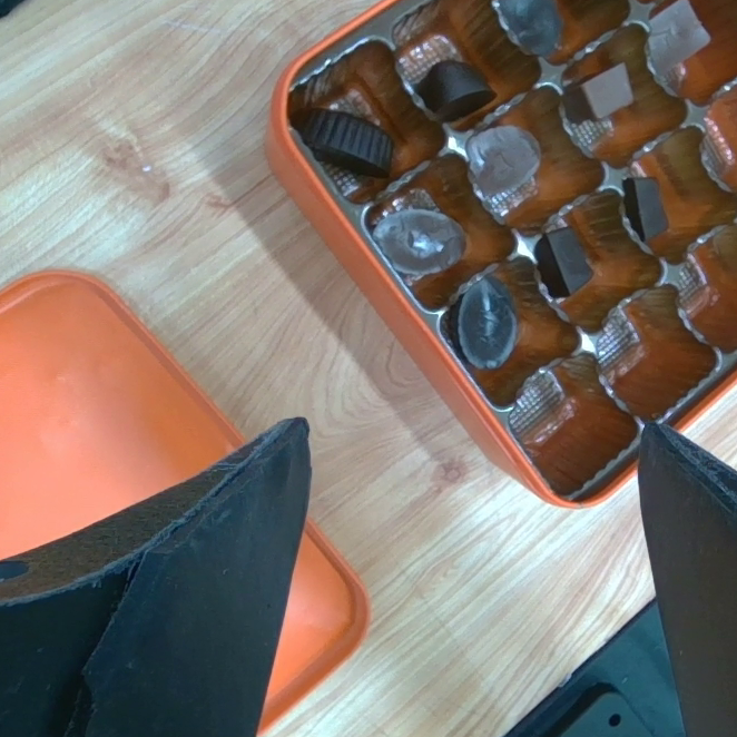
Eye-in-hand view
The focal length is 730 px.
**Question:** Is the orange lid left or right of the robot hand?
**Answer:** left

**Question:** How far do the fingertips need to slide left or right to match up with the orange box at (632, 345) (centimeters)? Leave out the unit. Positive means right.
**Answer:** +6.7

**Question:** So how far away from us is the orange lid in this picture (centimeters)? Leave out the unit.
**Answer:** 25.5

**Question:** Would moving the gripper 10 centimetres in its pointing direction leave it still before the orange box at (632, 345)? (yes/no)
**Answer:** Yes

